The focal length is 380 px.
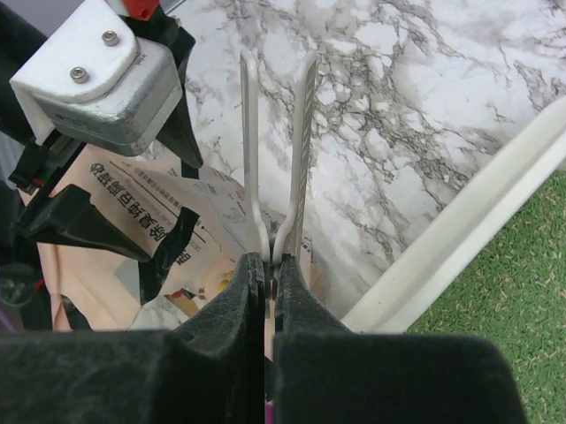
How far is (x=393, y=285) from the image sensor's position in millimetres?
301

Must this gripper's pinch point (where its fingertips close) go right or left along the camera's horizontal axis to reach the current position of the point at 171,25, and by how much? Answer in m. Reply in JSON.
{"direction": "left", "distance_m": 0.042}

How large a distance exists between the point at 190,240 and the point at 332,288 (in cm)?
17.4

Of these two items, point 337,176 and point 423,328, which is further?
point 337,176

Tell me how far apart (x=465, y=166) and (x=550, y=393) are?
0.712 ft

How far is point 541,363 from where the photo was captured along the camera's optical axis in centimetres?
31.6

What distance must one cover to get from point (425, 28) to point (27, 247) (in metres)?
0.542

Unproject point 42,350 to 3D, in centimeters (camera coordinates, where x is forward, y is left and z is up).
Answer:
(3.3, 2.1, -1.2)

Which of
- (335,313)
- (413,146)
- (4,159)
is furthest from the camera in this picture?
(4,159)

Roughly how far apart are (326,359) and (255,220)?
115 millimetres

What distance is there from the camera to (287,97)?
48.3 centimetres

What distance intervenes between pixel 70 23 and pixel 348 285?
0.326 m

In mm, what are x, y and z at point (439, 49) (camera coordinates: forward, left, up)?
(440, -182, 188)

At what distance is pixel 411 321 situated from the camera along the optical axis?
0.245 metres

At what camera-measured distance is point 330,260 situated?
16.06 inches

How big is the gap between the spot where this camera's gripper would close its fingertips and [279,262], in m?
0.018

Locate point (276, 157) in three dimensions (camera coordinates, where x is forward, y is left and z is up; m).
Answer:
(0.464, 0.008, 0.065)

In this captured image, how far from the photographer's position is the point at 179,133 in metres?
0.281

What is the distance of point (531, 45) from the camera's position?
1.344 ft

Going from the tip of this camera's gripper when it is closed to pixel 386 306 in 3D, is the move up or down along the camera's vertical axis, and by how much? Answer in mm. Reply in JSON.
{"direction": "down", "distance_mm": 55}

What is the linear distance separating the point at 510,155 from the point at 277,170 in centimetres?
24.5

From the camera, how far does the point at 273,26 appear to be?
1.716ft

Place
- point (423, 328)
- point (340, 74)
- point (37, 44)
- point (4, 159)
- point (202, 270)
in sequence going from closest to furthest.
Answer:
point (37, 44), point (202, 270), point (423, 328), point (340, 74), point (4, 159)

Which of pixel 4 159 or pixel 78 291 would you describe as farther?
pixel 4 159

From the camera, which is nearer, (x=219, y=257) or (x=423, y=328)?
(x=219, y=257)

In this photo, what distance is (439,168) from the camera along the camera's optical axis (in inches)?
15.80

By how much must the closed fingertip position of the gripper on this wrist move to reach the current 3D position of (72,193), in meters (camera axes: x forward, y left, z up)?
(0.036, 0.098, 0.028)
